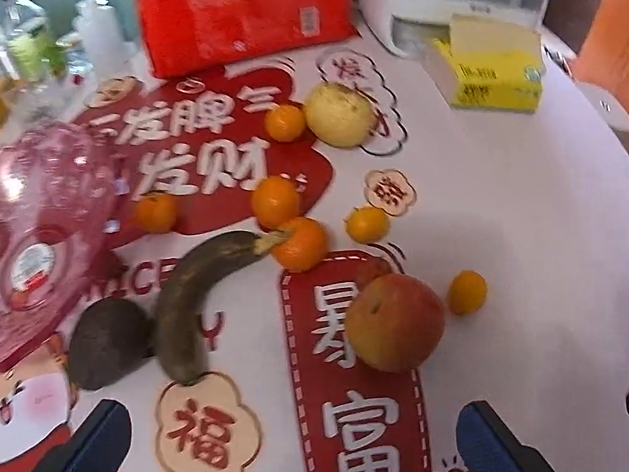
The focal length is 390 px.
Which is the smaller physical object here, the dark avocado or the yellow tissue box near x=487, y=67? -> dark avocado
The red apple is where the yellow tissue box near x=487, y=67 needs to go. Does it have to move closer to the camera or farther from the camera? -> closer
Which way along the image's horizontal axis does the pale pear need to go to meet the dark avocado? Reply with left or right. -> left
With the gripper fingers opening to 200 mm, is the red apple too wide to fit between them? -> no
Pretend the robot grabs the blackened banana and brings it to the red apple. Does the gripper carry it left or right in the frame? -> right
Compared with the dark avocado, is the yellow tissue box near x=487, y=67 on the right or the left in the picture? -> right
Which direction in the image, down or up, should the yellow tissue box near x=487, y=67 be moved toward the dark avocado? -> down
